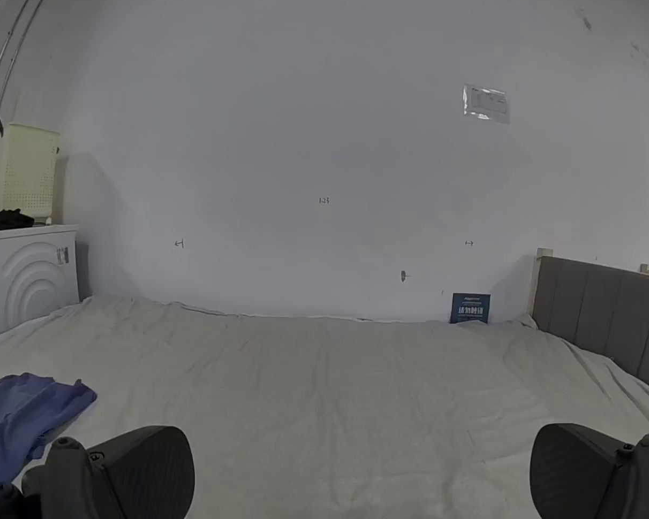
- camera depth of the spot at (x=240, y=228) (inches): 48.6
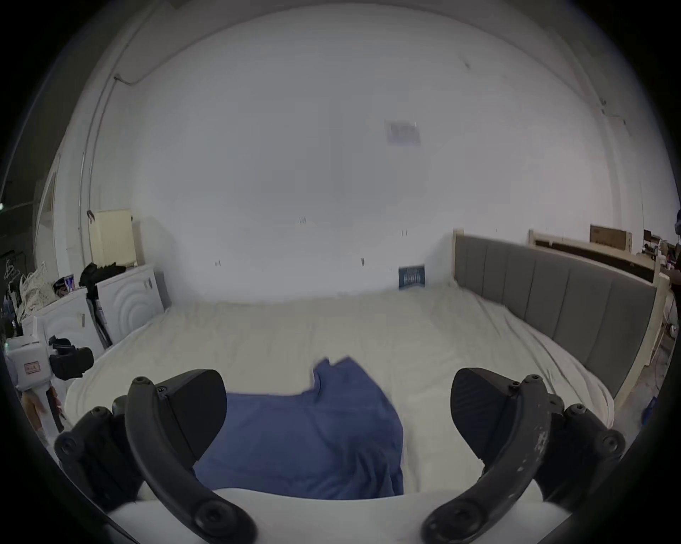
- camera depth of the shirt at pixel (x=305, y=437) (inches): 12.9
